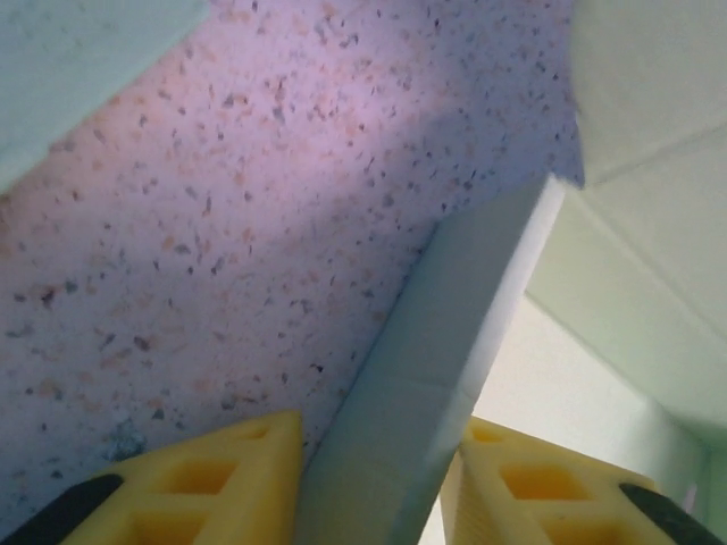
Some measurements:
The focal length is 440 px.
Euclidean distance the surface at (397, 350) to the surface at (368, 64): 78 millimeters
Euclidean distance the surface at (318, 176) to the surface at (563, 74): 109 millimeters
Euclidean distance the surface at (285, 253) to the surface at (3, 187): 54 millimeters
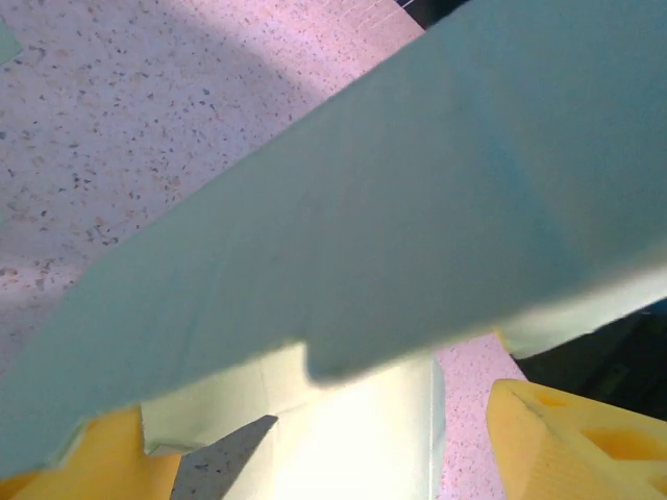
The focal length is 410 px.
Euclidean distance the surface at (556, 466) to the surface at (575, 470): 5 millimeters
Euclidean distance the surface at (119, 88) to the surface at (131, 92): 6 millimeters
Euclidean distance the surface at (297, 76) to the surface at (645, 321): 271 millimeters
